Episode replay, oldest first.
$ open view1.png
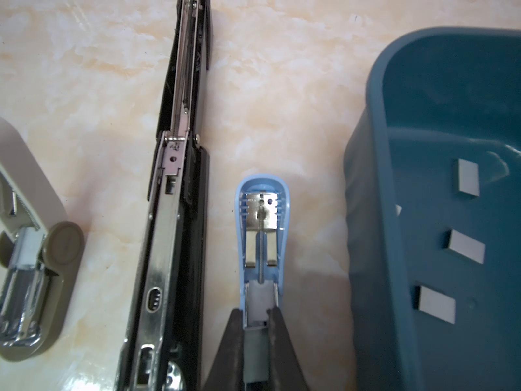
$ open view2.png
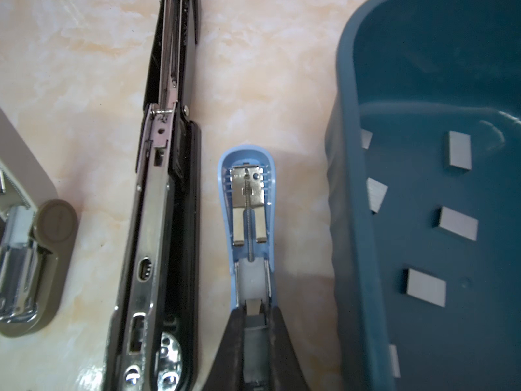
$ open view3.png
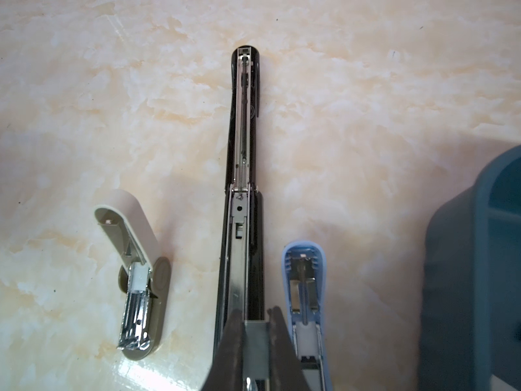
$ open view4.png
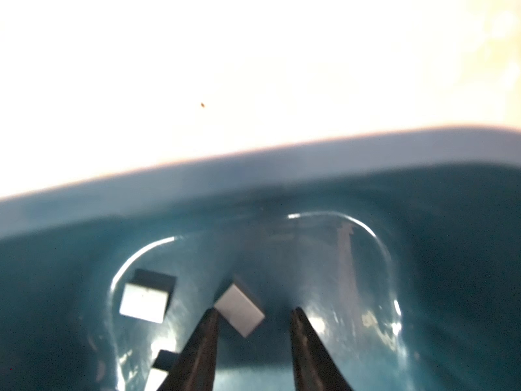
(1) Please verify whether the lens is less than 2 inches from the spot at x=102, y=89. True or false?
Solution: False.
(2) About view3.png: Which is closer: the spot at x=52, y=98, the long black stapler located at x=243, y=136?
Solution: The long black stapler located at x=243, y=136.
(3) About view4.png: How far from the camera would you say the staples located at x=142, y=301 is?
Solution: About 3.4 inches.
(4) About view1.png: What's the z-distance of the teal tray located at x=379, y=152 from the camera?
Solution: About 3.5 inches.
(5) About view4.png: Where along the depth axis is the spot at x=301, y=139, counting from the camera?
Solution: About 3.9 inches.
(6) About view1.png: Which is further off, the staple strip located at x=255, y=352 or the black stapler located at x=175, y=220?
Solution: The black stapler.
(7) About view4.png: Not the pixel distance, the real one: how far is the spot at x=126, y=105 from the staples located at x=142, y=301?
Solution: About 3.0 inches.
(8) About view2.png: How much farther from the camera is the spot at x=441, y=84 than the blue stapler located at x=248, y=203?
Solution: About 1.7 inches.
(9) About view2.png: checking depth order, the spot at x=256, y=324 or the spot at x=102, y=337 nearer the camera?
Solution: The spot at x=256, y=324.
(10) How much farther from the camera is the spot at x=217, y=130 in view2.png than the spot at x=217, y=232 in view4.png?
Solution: 2.5 inches.
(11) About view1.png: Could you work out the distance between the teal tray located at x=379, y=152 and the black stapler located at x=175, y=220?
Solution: About 3.9 inches.
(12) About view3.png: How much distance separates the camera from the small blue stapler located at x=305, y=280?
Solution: About 5.5 inches.
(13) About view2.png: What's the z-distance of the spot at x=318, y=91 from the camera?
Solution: About 6.6 inches.
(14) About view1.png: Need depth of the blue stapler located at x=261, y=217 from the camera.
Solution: About 4.3 inches.
